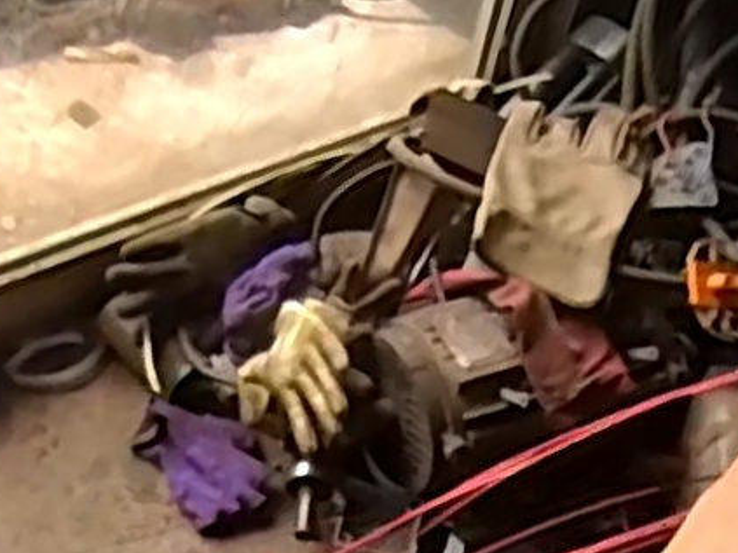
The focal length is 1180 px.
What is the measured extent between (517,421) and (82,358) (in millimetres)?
435

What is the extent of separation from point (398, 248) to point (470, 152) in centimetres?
10.6

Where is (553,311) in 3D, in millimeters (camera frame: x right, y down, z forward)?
(152, 30, 1003)

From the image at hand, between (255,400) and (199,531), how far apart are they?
0.423 feet

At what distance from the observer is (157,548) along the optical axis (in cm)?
103.5

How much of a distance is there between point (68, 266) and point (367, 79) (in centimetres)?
48.1

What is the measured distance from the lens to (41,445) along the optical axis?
107.7 centimetres

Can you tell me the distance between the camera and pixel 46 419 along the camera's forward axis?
1088 millimetres

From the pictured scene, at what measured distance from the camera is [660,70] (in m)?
1.174

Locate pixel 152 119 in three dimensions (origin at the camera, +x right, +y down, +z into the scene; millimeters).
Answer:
(-260, -188, 1401)

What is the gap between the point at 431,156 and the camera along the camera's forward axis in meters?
1.080

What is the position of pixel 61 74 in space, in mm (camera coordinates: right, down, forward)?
(-378, -249, 1428)

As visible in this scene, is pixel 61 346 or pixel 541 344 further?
pixel 61 346

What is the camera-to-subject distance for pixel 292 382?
1034 millimetres

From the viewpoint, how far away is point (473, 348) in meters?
1.018

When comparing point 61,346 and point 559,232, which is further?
point 61,346

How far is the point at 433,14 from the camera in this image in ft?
5.186

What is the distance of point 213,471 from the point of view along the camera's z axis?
105.0cm

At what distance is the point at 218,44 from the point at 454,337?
65.5cm

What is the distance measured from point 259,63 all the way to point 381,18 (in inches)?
7.85
